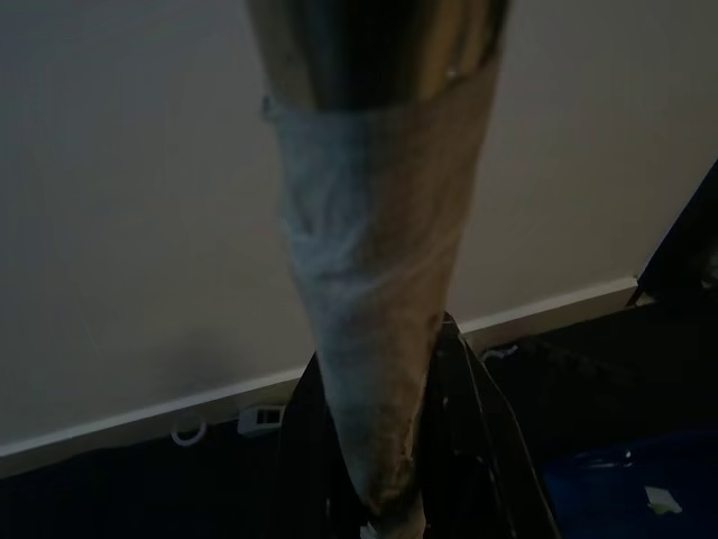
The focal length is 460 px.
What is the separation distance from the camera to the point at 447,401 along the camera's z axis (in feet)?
0.23

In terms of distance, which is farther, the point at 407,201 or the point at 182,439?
the point at 182,439

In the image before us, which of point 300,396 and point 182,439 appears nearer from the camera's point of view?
point 300,396

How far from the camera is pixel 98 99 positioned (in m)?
0.36

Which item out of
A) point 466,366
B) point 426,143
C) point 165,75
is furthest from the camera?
point 165,75

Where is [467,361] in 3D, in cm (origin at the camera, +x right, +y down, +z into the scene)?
(1.8, 1.6, 7.7)

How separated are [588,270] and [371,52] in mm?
808

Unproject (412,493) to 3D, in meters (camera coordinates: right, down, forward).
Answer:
(0.008, 0.036, 0.072)

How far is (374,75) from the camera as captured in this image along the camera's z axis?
0.05 meters

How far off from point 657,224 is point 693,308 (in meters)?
0.25

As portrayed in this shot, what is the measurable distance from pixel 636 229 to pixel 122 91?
0.73 metres

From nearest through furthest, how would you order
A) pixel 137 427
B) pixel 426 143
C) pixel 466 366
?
pixel 426 143 < pixel 466 366 < pixel 137 427

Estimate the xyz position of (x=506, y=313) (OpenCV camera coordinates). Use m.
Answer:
(0.247, 0.083, 0.781)

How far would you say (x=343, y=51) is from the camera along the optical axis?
48 millimetres

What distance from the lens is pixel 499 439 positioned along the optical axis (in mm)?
66

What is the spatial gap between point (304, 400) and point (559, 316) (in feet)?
2.73

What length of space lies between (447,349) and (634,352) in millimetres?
883

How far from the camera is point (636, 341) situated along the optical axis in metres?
0.82

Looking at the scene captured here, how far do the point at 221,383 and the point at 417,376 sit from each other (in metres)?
0.70

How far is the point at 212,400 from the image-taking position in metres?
0.72

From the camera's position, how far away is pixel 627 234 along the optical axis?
72.6 centimetres

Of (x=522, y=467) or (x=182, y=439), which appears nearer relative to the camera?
(x=522, y=467)

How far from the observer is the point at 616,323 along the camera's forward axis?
84.8 cm
